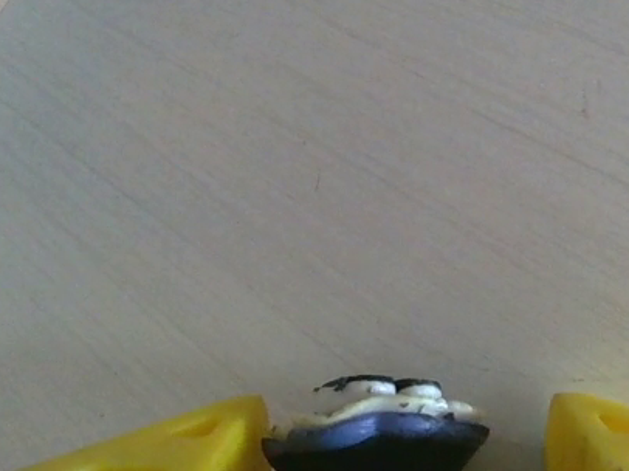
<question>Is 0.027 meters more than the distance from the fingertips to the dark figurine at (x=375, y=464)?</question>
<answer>yes</answer>
